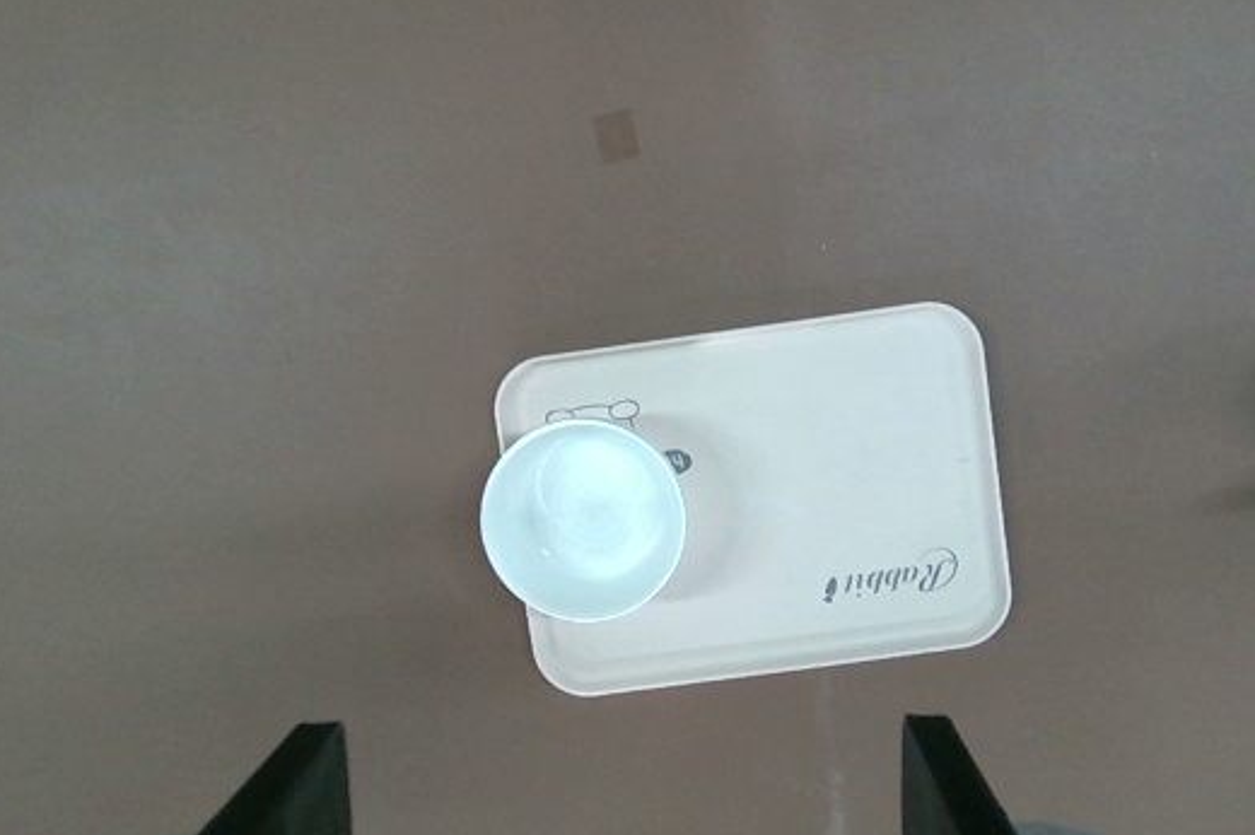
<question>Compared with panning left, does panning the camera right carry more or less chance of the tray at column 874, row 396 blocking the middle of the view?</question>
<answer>More.</answer>
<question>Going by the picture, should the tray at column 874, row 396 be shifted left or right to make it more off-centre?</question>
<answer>Right.</answer>
